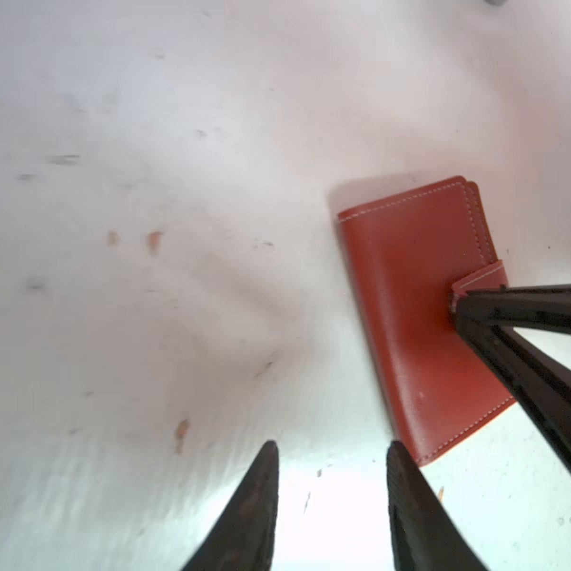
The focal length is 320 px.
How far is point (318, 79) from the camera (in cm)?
13.7
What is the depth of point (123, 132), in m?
0.109
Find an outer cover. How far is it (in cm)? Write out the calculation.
Position in the image: (417, 239)
Edges: (405, 193), (471, 433)
Size in pixels = sqrt((471 - 405)**2 + (433 - 193)**2) = 249 px
Real size ~ 10.8 cm
Depth = focal length * real size / size in pixels = 320 * 10.8 / 249 = 13.9 cm
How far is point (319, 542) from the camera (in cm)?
12.9
